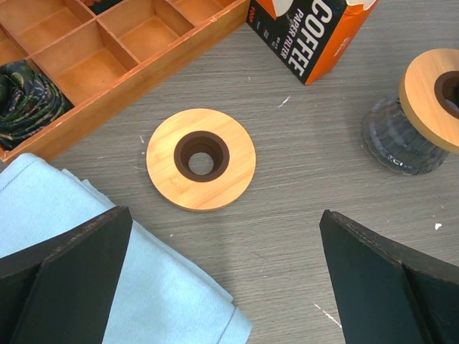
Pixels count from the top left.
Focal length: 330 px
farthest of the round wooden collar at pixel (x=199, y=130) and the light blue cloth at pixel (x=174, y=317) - the round wooden collar
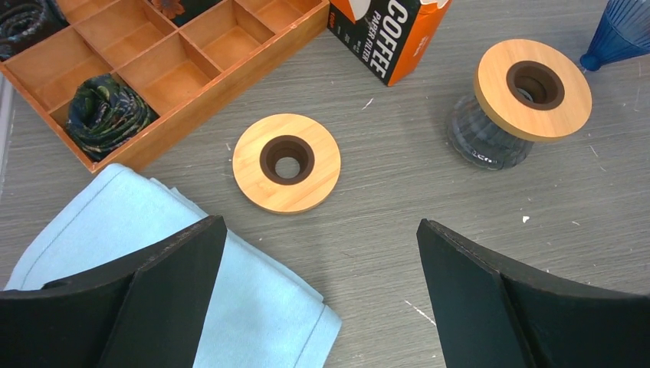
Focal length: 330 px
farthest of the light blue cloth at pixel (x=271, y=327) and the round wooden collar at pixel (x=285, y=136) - the round wooden collar
